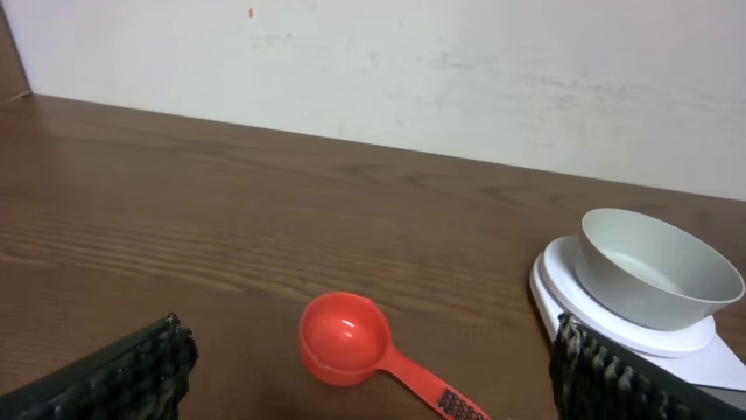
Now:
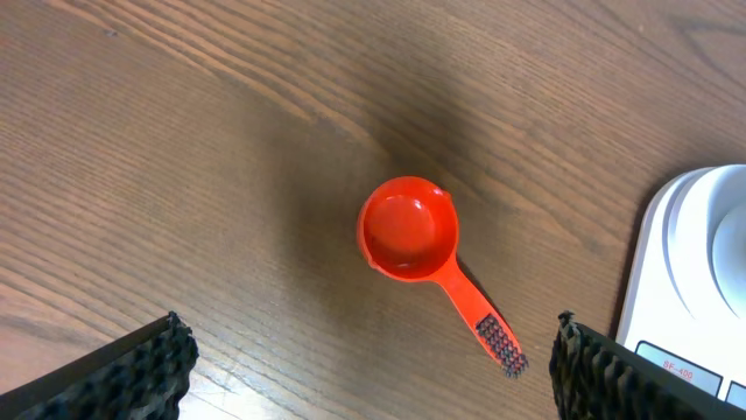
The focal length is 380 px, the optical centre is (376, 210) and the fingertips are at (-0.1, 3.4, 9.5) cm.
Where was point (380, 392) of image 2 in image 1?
out of view
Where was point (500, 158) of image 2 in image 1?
[405, 282]
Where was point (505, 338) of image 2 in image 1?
[472, 412]
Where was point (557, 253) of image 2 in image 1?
[482, 336]
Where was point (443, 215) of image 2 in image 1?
[370, 315]
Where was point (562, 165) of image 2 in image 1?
[454, 276]
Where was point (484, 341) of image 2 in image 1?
[452, 418]
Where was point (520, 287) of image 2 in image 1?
[465, 368]
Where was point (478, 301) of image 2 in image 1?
[430, 379]
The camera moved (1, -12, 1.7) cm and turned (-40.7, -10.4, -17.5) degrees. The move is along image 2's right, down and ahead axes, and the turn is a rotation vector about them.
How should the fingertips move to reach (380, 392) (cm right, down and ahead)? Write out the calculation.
In image 1: out of view, so can't triangulate
Estimated depth ≈ 23.8 cm
Right of the camera = (x - centre x) * depth / focal length = (380 - 376) * 23.8 / 380 = 0.3 cm
Down from the camera = (y - centre y) * depth / focal length = (392 - 210) * 23.8 / 380 = 11.4 cm
From the fingertips = (right, down, depth) - fingertips = (0.3, 11.4, 23.8) - (-0.1, 3.4, 9.5) = (0.4, 8.0, 14.3) cm
Would the fingertips close on that exact spot? no
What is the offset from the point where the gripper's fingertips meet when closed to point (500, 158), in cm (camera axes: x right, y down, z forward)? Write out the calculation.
In image 1: (405, 282)
Lens distortion: small
Without the rotation = (405, 282) rotated by (40.7, 10.4, 17.5) degrees = (506, 12)
Parallax in y = 12 - 158 = -146 px
Pixels from centre = 12 - 210 = -198 px
Depth = (focal length * move down - pixels from centre * move ahead) / parallax = (380 * (-12) - (-198) * 1.7) / (-146) = (-4560 - (-336.6)) / (-146) = -4223.4 / (-146) = 28.9 cm
Right of the camera = (x - centre x) * depth / focal length = (500 - 376) * 28.9 / 380 = 9.4 cm
Down from the camera = (y - centre y) * depth / focal length = (158 - 210) * 28.9 / 380 = -4.0 cm
From the fingertips = (right, down, depth) - fingertips = (9.4, -4.0, 28.9) - (-0.1, 3.4, 9.5) = (9.5, -7.4, 19.4) cm
Would the fingertips close on that exact spot? no
